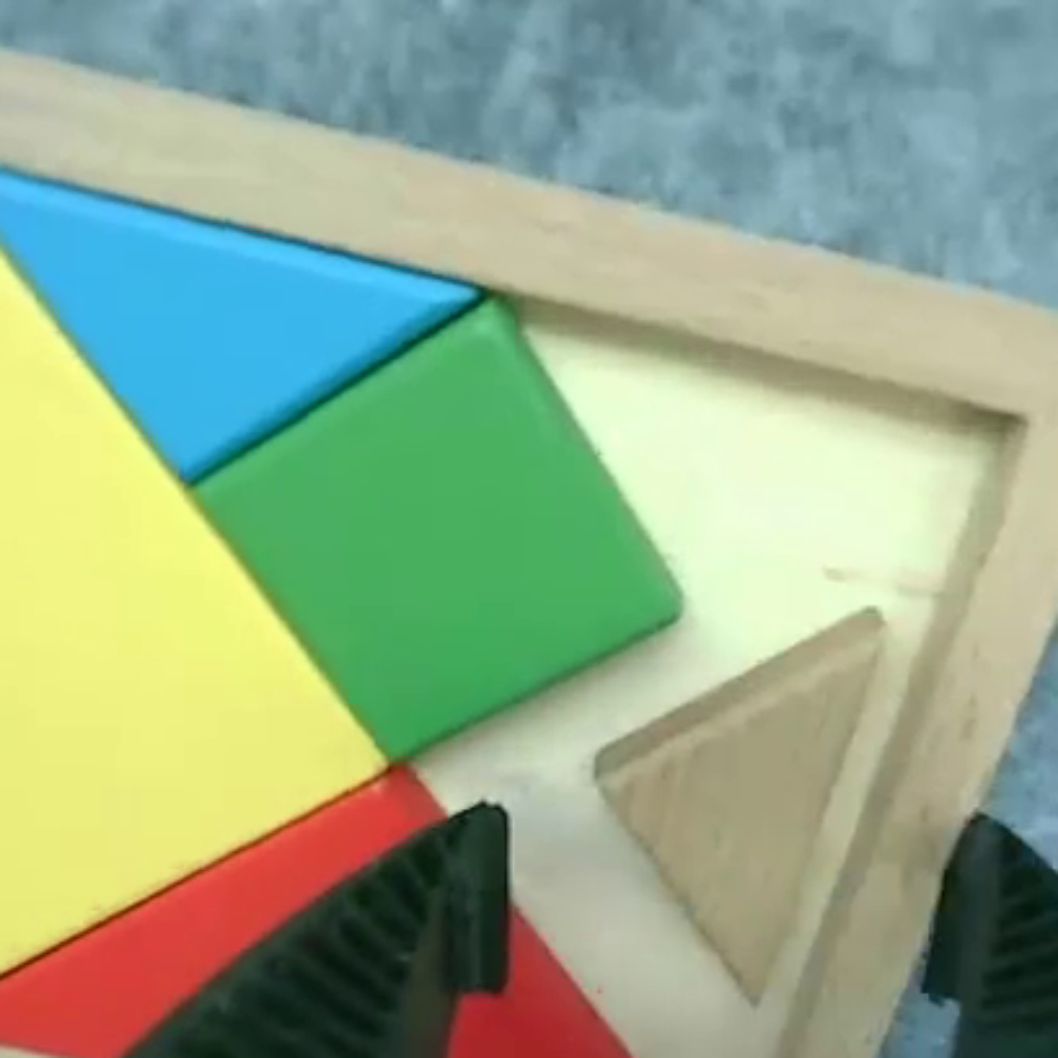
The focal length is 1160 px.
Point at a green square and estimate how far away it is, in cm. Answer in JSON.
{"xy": [430, 531], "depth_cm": 11.7}
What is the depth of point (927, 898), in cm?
13.4
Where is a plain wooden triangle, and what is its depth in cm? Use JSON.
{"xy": [751, 779], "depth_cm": 12.6}
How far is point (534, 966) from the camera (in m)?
0.141
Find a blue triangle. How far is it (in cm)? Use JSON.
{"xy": [197, 296], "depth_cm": 11.0}
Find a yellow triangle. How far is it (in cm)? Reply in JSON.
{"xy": [94, 596], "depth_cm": 12.4}
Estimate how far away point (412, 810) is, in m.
0.131
